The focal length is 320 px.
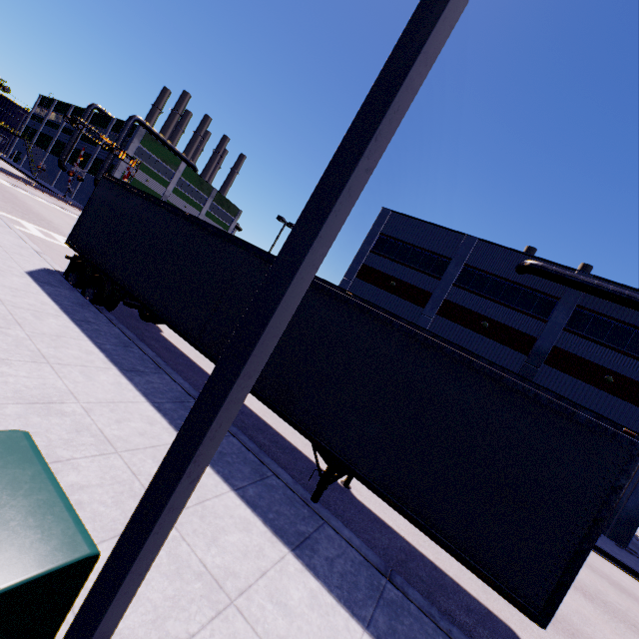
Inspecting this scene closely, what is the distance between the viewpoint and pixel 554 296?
2305cm

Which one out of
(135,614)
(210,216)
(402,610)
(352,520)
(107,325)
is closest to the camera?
(135,614)

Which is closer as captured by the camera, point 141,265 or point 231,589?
point 231,589

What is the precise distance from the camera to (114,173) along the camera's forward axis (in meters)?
48.3

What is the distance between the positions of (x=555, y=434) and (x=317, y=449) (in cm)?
383

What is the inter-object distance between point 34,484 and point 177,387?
17.5ft

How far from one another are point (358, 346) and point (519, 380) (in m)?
2.62

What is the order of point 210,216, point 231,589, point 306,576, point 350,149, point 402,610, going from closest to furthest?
point 350,149, point 231,589, point 306,576, point 402,610, point 210,216

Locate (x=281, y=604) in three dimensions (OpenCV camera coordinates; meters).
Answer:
(-0.44, 3.25, 3.64)

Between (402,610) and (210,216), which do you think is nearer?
(402,610)

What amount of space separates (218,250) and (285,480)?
557 cm

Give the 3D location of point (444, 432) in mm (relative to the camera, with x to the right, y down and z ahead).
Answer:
(2016, 1823, 5141)

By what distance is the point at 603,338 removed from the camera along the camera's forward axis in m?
21.5

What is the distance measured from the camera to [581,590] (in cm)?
968

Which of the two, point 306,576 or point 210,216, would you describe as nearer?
point 306,576

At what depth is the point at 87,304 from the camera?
31.3 ft

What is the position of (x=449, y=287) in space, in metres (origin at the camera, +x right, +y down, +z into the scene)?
(10.58, -2.63, 25.94)

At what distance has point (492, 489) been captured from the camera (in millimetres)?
4723

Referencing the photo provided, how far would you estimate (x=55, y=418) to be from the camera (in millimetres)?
4492

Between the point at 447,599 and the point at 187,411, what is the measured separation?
605 cm

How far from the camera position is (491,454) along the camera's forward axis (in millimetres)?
4824

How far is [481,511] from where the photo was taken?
4719mm

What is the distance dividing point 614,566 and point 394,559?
53.0 ft
